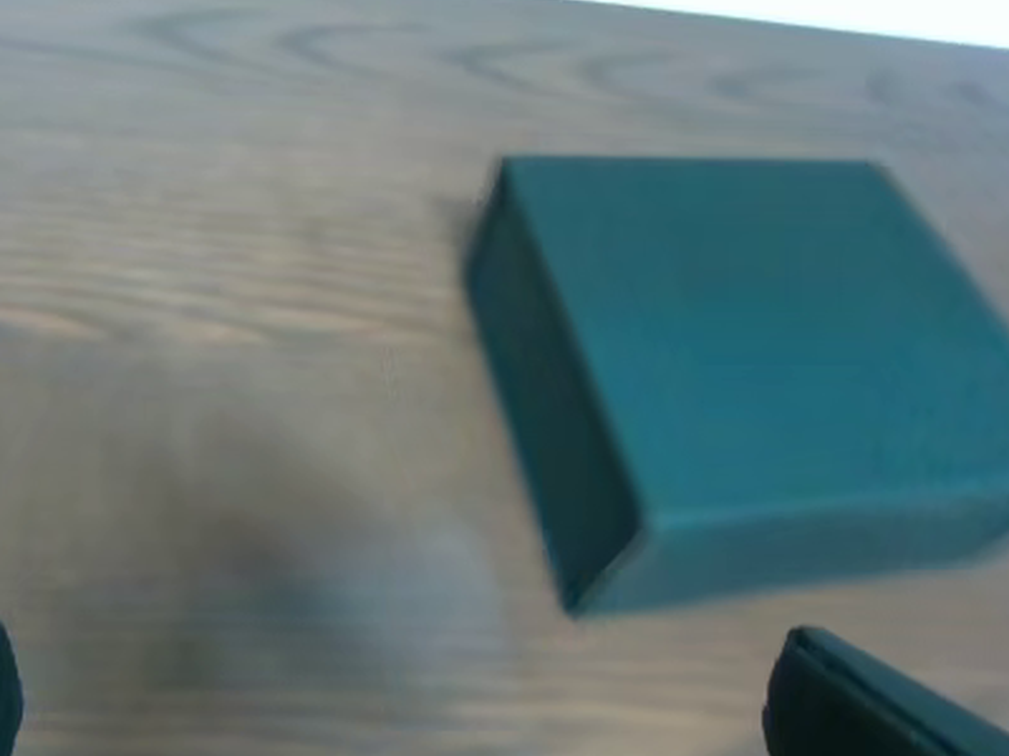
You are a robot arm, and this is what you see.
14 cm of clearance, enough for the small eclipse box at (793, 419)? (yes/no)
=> No
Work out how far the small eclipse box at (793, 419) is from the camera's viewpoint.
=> 0.290 m
